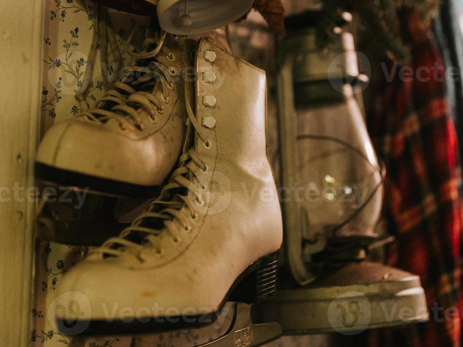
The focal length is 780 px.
Q1. In this picture, how far from the camera is the kerosene lantern, in cm? Leave out the unit.
A1. 71.0

